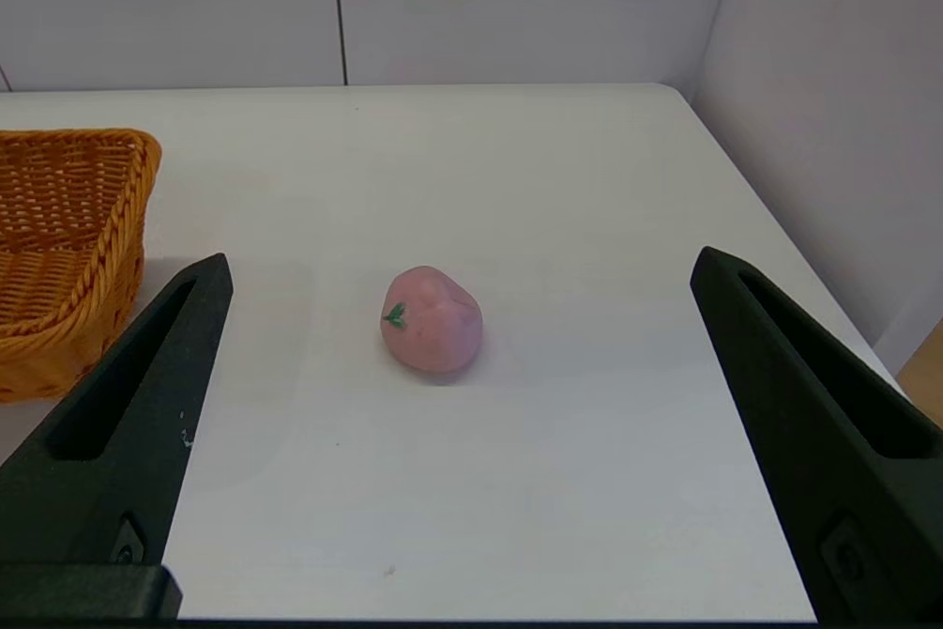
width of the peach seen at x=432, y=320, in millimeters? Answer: 57 mm
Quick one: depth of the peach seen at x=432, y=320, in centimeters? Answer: 30.8 cm
